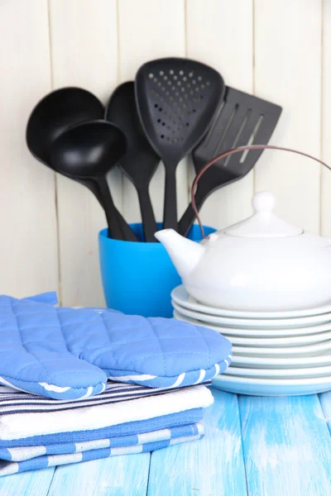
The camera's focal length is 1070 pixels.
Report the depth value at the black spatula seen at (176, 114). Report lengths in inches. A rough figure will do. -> roughly 50 inches
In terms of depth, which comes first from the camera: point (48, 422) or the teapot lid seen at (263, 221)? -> point (48, 422)
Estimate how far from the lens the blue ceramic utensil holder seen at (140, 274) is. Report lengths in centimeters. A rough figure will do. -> roughly 123 centimeters
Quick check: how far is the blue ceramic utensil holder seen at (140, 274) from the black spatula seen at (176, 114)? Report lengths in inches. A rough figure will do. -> roughly 8 inches
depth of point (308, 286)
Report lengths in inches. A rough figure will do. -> roughly 42 inches
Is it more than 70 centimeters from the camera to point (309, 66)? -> yes
